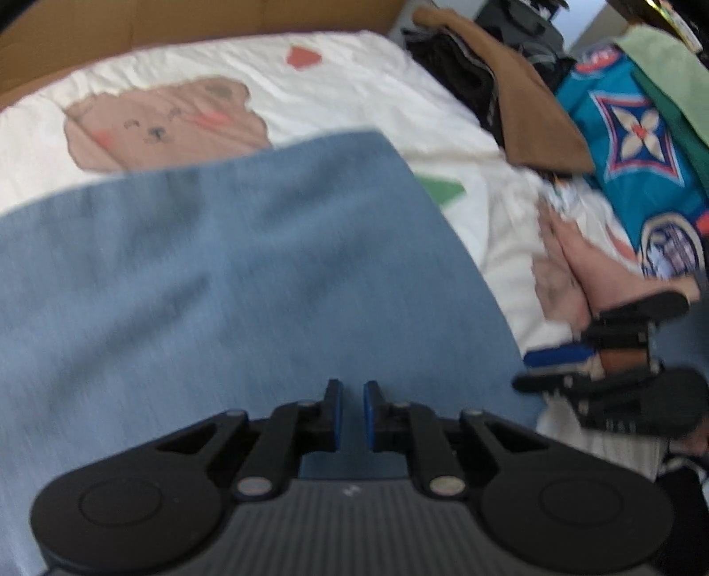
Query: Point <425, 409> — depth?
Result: 95 millimeters
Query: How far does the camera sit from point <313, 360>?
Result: 159 millimeters
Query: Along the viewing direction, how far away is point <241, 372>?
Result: 144 millimeters
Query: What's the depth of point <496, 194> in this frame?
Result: 299 millimeters
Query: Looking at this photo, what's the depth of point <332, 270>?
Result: 185 millimeters
